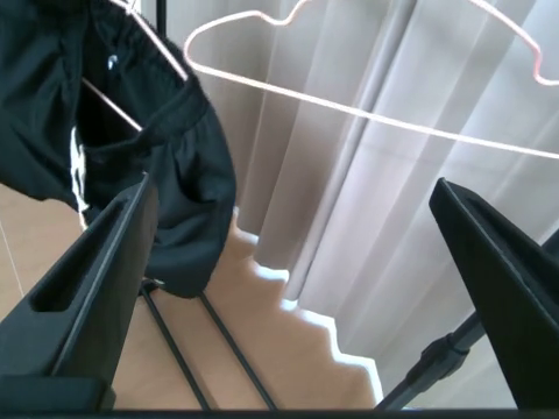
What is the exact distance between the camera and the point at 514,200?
0.748 metres

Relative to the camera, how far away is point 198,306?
4.309 feet

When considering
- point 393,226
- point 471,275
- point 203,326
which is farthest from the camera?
point 203,326

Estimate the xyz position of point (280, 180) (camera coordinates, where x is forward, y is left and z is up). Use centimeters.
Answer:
(125.2, 0.0, 9.4)

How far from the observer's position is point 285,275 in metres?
1.481

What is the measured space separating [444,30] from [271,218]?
0.822m

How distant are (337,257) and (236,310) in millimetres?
424

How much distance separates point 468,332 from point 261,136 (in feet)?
3.376

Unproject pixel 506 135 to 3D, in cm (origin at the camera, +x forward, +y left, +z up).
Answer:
(70.2, -41.8, 13.7)

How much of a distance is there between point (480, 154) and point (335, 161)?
0.355 meters

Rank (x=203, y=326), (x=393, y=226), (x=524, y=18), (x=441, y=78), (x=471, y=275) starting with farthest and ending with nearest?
(x=203, y=326), (x=393, y=226), (x=441, y=78), (x=524, y=18), (x=471, y=275)

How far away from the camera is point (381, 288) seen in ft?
3.520

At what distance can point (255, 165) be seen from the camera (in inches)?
54.43

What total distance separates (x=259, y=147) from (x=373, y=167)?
50.9 centimetres

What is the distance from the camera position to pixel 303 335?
51.88 inches

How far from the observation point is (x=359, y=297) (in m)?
1.185

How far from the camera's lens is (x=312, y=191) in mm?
1187

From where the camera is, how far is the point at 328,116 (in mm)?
1023

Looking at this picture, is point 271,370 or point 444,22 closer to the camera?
point 444,22

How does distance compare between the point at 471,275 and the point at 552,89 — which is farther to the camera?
the point at 552,89

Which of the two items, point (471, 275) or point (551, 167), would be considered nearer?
point (471, 275)

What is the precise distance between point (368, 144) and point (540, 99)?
1.148 feet

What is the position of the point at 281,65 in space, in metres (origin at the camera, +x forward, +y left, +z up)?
(1.111, -0.004, 0.425)
